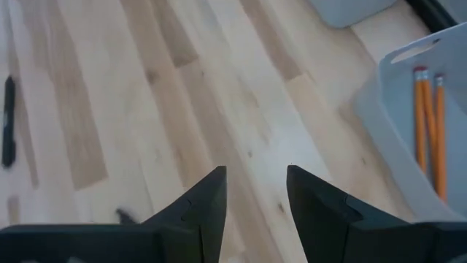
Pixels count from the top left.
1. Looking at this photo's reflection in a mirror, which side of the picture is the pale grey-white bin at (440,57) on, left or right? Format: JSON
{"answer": "left"}
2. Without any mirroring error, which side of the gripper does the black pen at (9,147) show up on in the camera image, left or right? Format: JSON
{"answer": "left"}
